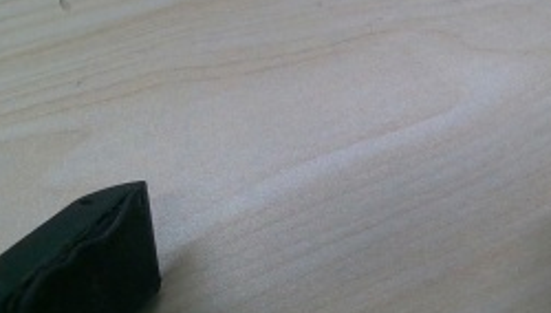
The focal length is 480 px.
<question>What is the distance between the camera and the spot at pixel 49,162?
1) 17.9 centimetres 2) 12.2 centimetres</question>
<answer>2) 12.2 centimetres</answer>
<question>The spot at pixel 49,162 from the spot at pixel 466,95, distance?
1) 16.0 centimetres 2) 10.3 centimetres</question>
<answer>2) 10.3 centimetres</answer>
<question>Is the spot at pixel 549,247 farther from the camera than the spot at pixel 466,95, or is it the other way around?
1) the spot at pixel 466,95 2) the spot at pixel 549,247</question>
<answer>1) the spot at pixel 466,95</answer>
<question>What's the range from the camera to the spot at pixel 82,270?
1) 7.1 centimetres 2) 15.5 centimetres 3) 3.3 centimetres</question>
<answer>1) 7.1 centimetres</answer>
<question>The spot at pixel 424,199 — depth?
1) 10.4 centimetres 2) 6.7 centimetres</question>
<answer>1) 10.4 centimetres</answer>
